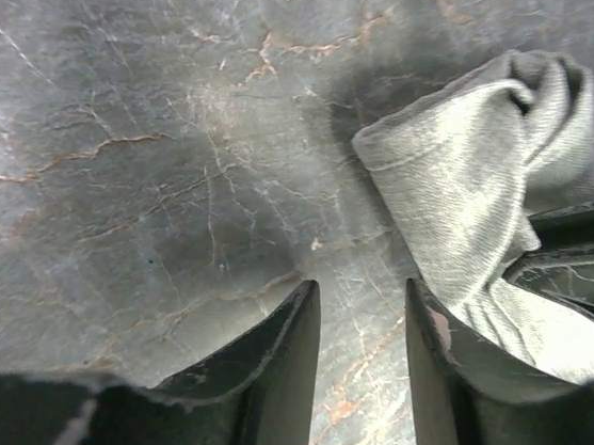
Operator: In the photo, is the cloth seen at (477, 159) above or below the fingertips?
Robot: above
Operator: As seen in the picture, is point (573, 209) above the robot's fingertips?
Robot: yes
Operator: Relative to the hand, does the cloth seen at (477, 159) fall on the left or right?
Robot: right
